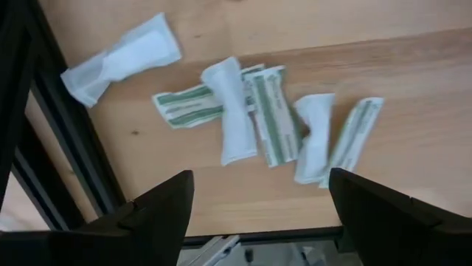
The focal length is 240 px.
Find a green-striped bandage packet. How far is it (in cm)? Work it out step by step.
Position in the image: (279, 132)
Edge pixels: (256, 121), (289, 112)
Span in pixels = sqrt((289 - 256)**2 + (121 - 112)**2) = 34 px
Actual span ~ 2.7 cm
Distance from the camera = focal length * actual span / span in pixels = 240 * 2.7 / 34 = 19.1 cm
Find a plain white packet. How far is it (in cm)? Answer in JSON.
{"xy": [220, 77], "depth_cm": 17.1}
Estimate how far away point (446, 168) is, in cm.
21.1
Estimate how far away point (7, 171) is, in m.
0.132
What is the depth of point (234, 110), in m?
0.187
